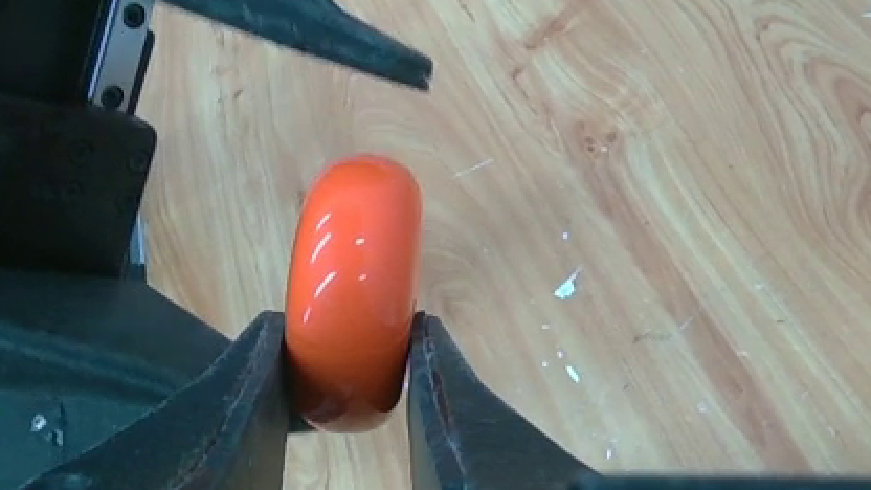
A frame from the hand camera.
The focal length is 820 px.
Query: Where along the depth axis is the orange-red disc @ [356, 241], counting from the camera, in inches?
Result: 4.9
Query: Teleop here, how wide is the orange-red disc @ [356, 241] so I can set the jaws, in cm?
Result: 2.0
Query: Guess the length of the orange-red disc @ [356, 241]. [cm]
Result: 4.5
